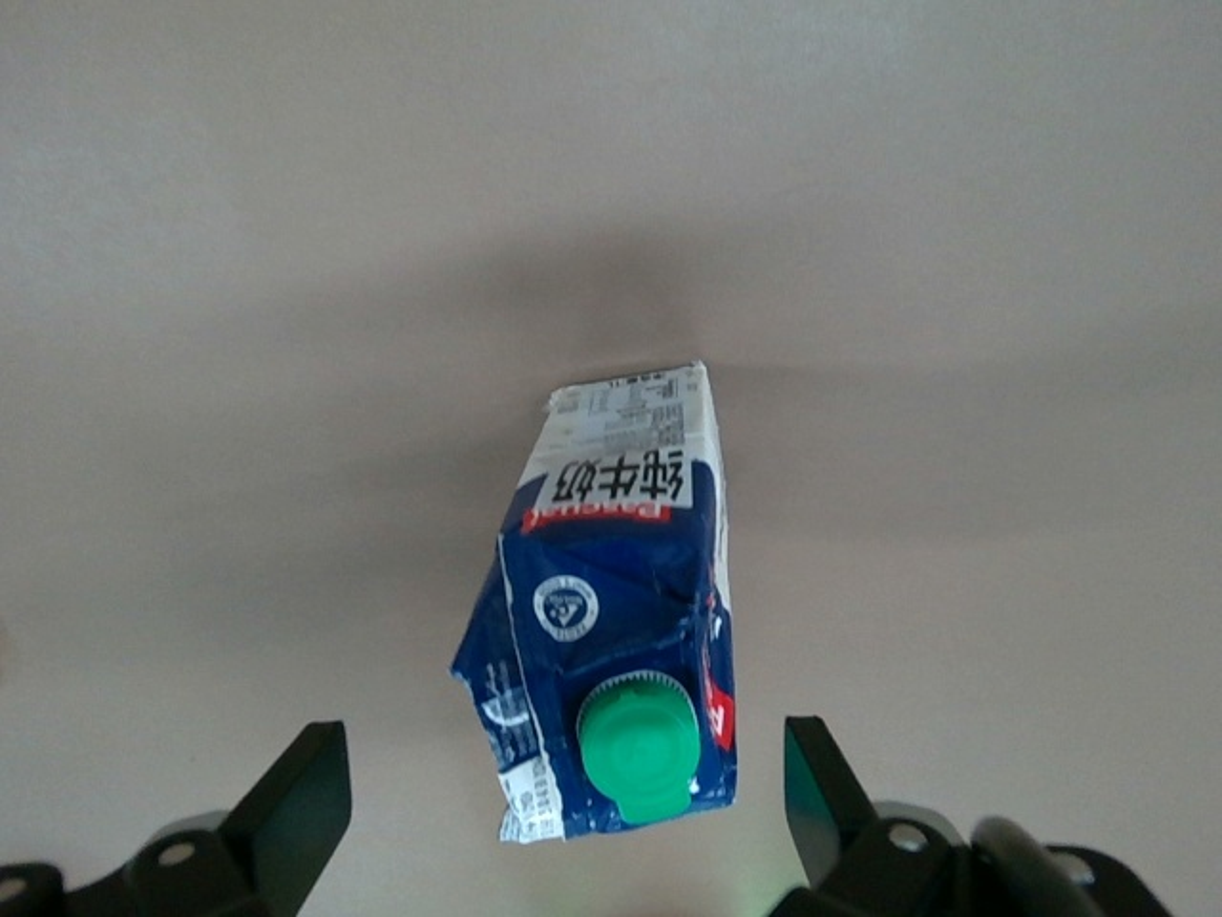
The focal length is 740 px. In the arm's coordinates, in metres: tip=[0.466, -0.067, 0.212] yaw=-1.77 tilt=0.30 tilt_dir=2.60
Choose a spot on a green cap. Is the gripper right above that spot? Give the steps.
Green cap: pixel (638, 730)
Spot straight below the gripper: (582, 657)
Error right in the image ≈ 0.015 m
Error up in the image ≈ -0.018 m
Image right, in the arm's axes = (cos(yaw), sin(yaw)) = (cos(-1.77), sin(-1.77)) = (-0.198, -0.980)
Image up, in the arm's axes = (-sin(yaw), cos(yaw)) = (0.980, -0.198)
Move = error right × image right + error up × image up = 0.015 × (-0.198, -0.980) + (-0.018) × (0.980, -0.198) = (-0.021, -0.011) m
Goal = tip + move = (0.466, -0.067) + (-0.021, -0.011) = (0.445, -0.078) m
Length of the move = √((-0.021)² + (-0.011)²) = 0.024 m
Lined up (within 0.02 m)? 0.024 ≥ 0.02, so no
